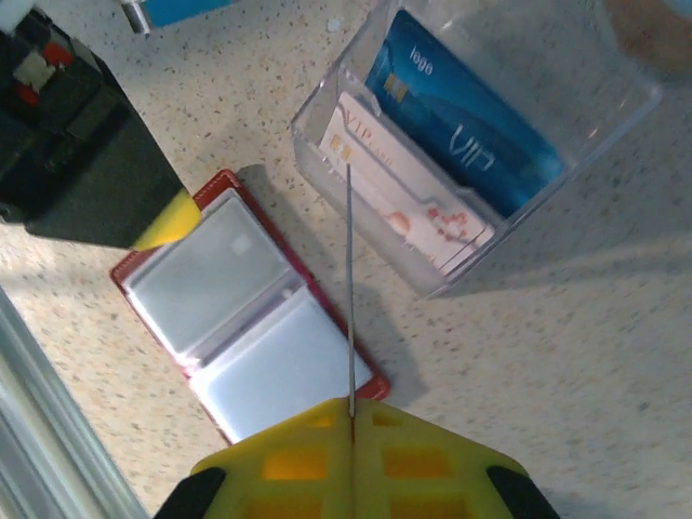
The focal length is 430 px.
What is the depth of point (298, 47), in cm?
23.4
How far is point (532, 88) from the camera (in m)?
0.209
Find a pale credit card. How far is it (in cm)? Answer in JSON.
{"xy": [390, 177], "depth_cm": 18.9}
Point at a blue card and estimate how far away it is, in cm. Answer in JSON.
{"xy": [428, 92], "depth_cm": 17.3}
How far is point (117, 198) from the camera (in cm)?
16.7
